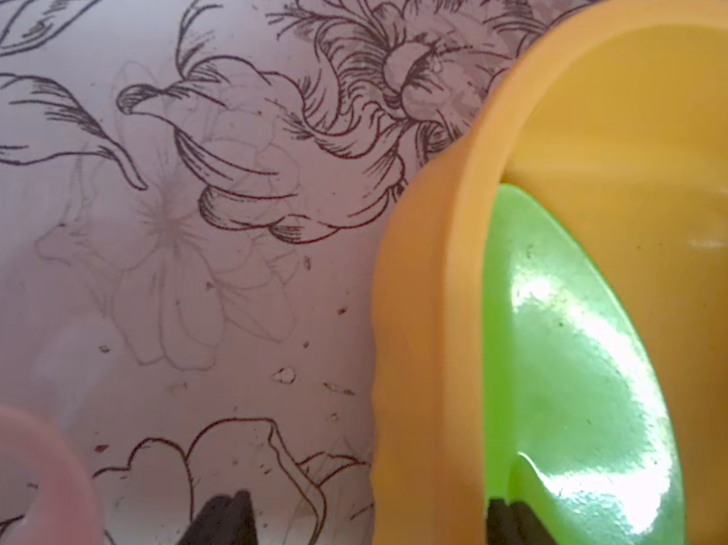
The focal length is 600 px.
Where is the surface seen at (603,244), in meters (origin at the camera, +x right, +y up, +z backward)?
(0.061, 0.007, -0.153)

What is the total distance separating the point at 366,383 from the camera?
143 millimetres

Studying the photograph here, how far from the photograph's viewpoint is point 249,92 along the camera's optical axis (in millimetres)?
136

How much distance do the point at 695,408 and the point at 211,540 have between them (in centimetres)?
13.0

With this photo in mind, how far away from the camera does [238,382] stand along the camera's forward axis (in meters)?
0.135

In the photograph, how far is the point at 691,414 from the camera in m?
0.161

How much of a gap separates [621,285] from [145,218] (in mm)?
117

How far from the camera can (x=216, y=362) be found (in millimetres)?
133

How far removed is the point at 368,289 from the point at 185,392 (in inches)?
1.77

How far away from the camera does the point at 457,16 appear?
15.3cm

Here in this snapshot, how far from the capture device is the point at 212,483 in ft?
0.435

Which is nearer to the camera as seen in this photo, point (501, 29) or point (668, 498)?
point (668, 498)

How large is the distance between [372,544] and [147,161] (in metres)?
0.088

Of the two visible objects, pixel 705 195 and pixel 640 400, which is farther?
pixel 705 195

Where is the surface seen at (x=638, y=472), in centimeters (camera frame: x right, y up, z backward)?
(5.1, -3.4, -11.6)

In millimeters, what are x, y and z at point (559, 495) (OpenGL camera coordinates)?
(35, -36, -112)

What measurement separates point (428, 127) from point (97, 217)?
7.9 centimetres

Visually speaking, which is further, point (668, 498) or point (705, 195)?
point (705, 195)

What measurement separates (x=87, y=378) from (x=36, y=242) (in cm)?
2.8

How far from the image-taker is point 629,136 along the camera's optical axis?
0.138 metres

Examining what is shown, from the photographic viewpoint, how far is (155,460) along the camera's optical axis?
129 mm
